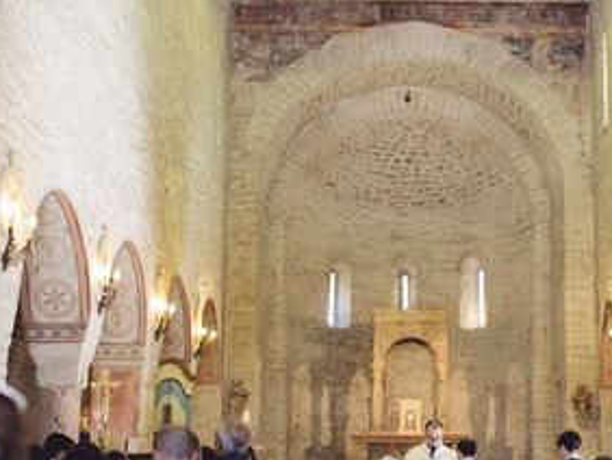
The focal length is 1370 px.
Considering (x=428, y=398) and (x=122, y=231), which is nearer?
(x=122, y=231)

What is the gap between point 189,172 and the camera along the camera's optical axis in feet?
58.6

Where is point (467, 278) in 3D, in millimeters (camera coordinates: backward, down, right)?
(-24950, 895, 2960)

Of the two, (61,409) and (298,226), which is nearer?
(61,409)

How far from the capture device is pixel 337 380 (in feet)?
80.6

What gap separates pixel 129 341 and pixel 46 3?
519 centimetres

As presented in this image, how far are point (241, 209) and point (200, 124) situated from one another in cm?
268

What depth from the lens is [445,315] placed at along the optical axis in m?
23.7

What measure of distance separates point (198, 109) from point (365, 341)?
7.65 m

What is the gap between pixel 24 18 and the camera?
10.3 meters

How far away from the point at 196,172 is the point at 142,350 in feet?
12.7

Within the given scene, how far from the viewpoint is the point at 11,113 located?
10.0 m

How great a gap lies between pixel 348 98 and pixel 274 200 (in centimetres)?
211

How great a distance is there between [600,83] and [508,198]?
4.52m

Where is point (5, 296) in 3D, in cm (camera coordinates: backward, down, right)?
(-1007, 47, -216)

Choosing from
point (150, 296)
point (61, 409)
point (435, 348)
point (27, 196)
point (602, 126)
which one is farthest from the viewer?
point (435, 348)

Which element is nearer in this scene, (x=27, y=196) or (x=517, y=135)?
(x=27, y=196)

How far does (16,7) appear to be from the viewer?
10.1 meters

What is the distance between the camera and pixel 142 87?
1457cm

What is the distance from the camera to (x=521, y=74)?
21073 millimetres

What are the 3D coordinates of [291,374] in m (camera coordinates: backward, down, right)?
(-24.30, 2.54, -0.24)

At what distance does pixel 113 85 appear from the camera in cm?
1326

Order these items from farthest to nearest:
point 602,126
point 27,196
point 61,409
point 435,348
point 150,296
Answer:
1. point 435,348
2. point 602,126
3. point 150,296
4. point 61,409
5. point 27,196
